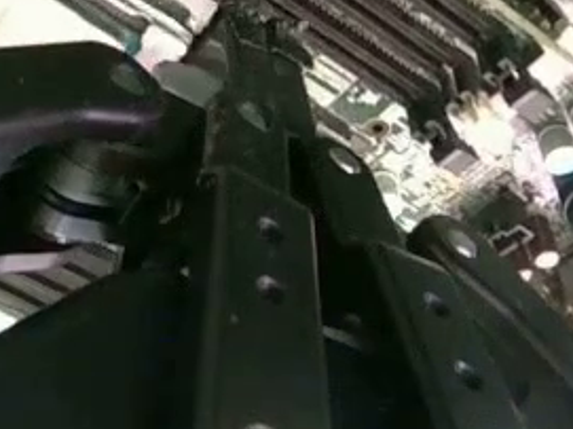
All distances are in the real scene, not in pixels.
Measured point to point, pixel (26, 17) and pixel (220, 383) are 12.1 centimetres apart.
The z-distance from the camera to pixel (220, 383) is 7.0 centimetres.
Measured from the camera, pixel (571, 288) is 22.2 centimetres away.
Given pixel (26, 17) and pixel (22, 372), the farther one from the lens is pixel (26, 17).
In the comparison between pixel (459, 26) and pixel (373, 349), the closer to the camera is pixel (373, 349).
